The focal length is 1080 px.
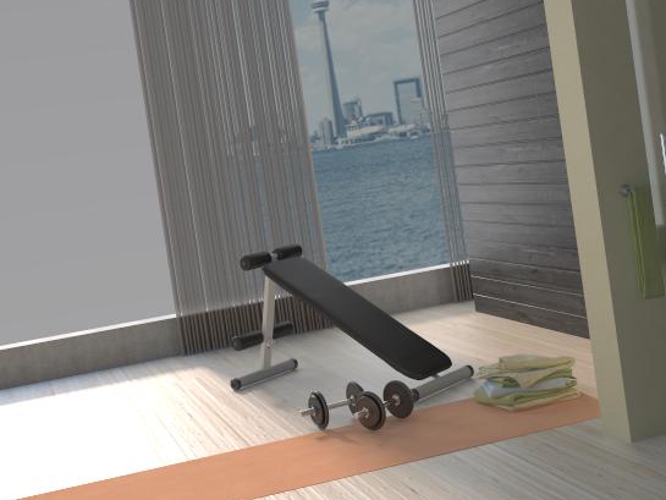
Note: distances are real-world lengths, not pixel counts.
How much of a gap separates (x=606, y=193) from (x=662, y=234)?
37 centimetres

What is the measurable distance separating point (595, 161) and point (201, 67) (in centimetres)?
385

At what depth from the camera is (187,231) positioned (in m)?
7.35

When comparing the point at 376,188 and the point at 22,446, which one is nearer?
the point at 22,446

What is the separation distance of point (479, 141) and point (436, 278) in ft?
4.50

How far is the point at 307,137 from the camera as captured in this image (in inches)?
298

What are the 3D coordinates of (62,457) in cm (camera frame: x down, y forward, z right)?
(98, 517, -128)

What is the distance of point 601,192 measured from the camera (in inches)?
162

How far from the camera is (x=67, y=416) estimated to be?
19.9 ft

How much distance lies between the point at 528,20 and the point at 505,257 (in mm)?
1580

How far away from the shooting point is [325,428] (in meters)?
5.03

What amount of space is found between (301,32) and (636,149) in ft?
111

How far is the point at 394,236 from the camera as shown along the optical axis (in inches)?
1468

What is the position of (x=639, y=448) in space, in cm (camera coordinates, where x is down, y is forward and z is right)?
(74, 413, 114)

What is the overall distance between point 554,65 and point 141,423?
2.83m

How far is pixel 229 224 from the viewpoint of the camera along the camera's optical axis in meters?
7.46

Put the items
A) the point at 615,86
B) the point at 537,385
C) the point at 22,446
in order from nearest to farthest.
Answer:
the point at 615,86, the point at 537,385, the point at 22,446

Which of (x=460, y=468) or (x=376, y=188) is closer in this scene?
(x=460, y=468)

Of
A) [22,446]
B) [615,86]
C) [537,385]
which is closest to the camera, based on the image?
[615,86]

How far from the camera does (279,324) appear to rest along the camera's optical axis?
6310 millimetres

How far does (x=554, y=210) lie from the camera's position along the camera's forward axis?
6.24 metres

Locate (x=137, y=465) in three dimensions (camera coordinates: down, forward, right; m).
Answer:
(0.95, 4.86, -0.87)

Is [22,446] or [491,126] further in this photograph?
[491,126]
